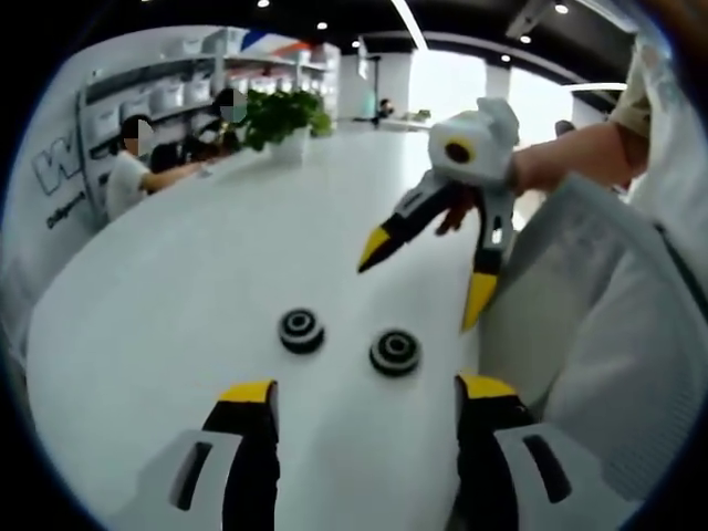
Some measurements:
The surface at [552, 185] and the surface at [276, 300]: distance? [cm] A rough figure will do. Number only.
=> 36
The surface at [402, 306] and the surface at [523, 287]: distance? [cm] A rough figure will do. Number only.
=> 15
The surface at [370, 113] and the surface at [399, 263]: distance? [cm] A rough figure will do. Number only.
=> 200
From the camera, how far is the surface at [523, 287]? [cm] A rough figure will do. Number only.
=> 23
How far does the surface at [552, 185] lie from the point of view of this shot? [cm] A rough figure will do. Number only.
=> 20
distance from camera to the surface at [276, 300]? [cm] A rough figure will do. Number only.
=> 25
